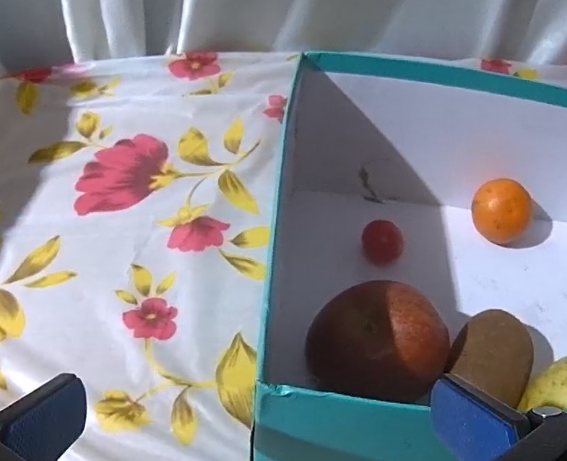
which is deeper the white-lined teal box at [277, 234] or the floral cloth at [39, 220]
The floral cloth.

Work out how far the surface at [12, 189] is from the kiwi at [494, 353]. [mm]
340 mm.

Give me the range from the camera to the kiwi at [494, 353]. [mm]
251 mm.

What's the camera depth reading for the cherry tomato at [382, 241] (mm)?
324 mm.

